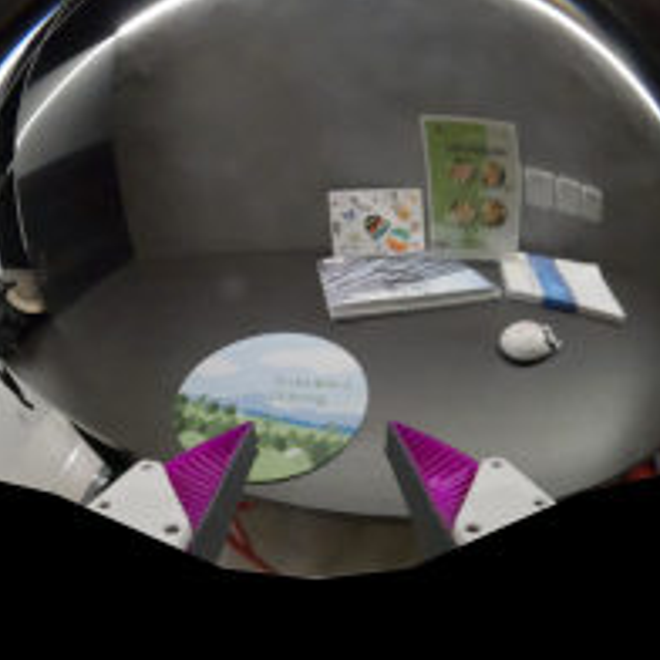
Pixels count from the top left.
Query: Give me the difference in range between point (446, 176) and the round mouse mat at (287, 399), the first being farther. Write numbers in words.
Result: twenty centimetres
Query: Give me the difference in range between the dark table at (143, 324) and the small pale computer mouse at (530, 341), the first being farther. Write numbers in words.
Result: sixteen centimetres
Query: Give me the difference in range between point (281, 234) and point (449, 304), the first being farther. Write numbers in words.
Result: twenty-seven centimetres
